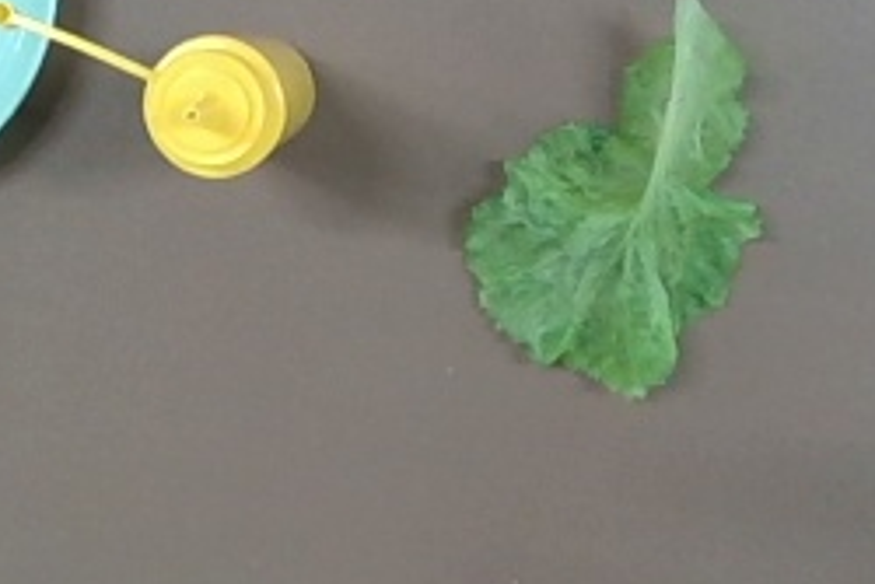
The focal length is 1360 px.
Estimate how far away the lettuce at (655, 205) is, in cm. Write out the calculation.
Physical span ≈ 14.3 cm
Edge pixels: (514, 341), (751, 114)
Apparent span = sqrt((751 - 514)^2 + (341 - 114)^2) = 328 px
Distance from the camera = focal length * physical span / apparent span = 1360 * 14.3 / 328 = 59.3 cm
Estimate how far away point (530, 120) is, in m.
0.595
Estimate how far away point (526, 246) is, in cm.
59.8
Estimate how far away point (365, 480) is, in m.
0.624
